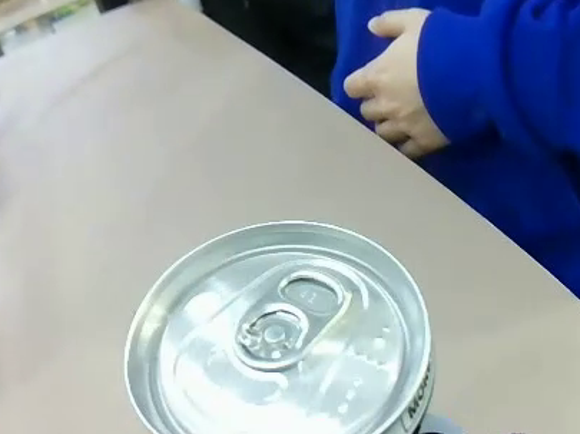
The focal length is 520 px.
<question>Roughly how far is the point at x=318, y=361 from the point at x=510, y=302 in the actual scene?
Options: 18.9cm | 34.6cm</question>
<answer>18.9cm</answer>
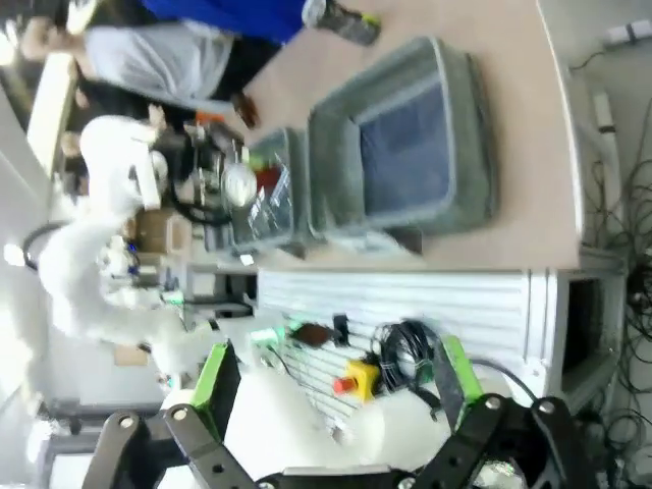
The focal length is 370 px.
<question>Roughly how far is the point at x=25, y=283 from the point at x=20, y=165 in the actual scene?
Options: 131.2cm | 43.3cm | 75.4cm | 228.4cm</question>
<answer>131.2cm</answer>
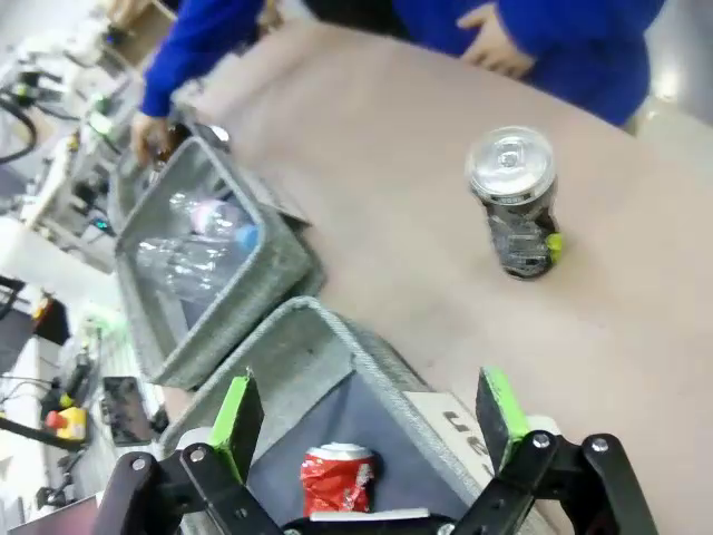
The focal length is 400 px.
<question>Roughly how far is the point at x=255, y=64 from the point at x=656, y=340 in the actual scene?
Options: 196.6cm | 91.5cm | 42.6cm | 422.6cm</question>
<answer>91.5cm</answer>
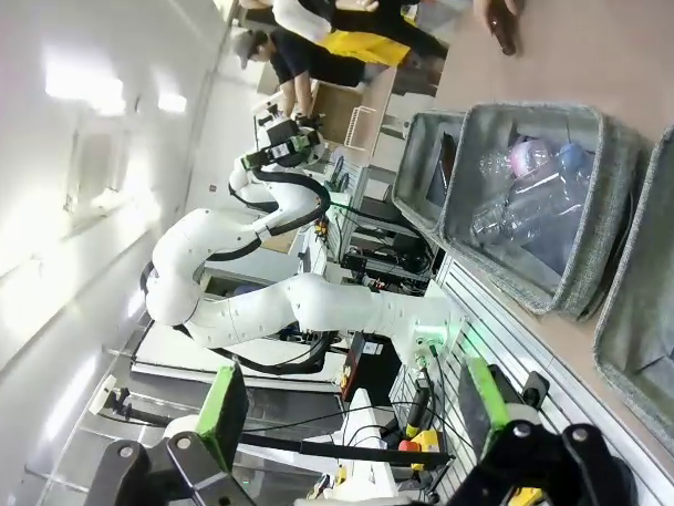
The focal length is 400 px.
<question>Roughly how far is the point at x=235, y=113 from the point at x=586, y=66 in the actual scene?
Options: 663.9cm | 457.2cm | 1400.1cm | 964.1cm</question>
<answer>457.2cm</answer>
